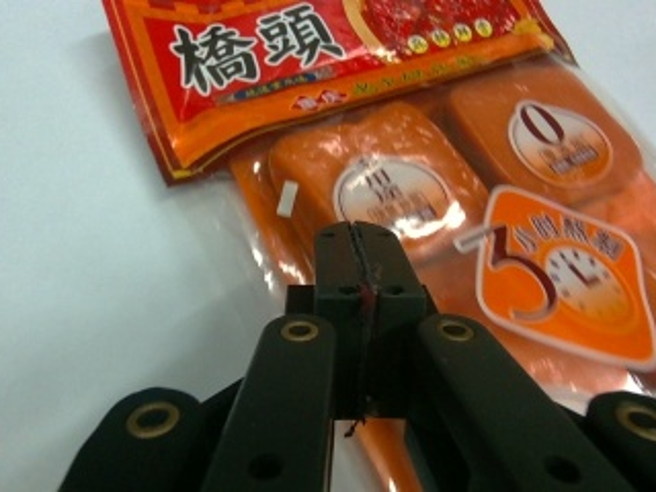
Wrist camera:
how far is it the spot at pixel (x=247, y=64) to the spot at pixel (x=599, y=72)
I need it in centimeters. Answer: 16.4 cm
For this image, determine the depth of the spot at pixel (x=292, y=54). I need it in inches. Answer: 6.7 in
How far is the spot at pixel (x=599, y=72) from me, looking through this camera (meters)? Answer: 0.211 m
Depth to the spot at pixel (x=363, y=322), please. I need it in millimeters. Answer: 78 mm
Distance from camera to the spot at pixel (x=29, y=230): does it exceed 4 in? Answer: Yes
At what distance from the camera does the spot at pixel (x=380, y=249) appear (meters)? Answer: 0.094 m
